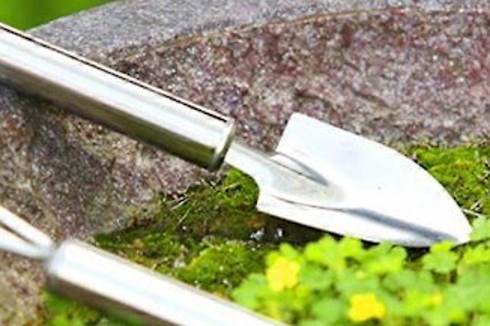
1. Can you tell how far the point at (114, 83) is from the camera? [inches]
33.2 inches
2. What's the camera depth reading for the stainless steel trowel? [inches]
33.0 inches
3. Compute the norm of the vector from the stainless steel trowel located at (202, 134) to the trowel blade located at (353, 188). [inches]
2.3 inches
